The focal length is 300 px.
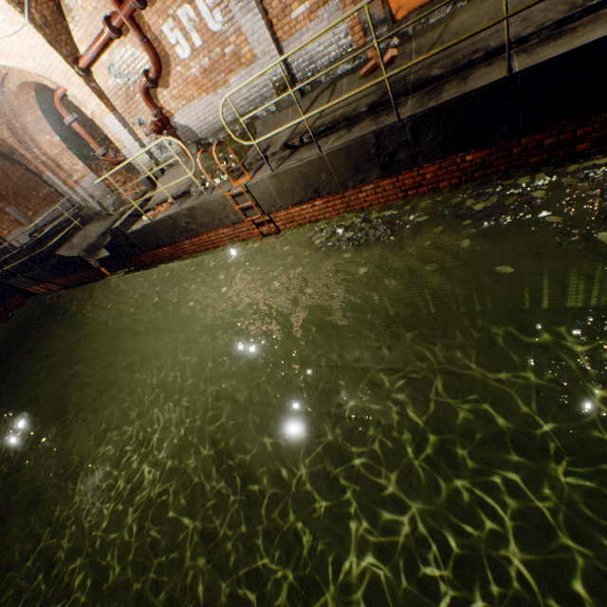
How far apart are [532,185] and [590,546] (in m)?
5.26

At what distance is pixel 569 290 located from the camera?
5.36m

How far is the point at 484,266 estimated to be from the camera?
5.53 m

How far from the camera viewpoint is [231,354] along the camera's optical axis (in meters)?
10.5

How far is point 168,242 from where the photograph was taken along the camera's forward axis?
803cm

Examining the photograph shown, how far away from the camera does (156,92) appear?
24.1 feet

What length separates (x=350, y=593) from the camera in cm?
535

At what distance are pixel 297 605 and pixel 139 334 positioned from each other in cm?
1240

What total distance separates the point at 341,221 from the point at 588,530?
20.0 feet

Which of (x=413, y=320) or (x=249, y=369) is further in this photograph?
(x=249, y=369)

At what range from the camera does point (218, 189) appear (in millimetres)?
6527

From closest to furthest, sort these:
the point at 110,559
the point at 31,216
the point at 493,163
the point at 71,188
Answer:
the point at 493,163 < the point at 110,559 < the point at 71,188 < the point at 31,216

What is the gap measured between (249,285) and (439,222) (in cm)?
516

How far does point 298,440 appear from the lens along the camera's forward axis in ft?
25.3

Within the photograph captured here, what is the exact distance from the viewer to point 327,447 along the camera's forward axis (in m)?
7.14

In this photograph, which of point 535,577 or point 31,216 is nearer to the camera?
point 535,577

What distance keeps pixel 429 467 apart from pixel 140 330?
13.1 m

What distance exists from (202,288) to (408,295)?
20.3ft

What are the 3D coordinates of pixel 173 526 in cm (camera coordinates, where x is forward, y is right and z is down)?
(791, -340, 582)

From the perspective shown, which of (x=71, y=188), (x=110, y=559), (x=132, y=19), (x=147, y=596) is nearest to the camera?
(x=132, y=19)

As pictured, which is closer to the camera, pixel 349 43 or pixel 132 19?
pixel 349 43

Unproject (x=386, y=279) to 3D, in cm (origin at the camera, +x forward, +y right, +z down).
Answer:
(661, 181, -53)

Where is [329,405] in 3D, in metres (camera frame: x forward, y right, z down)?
(7.69, 0.66, 2.58)
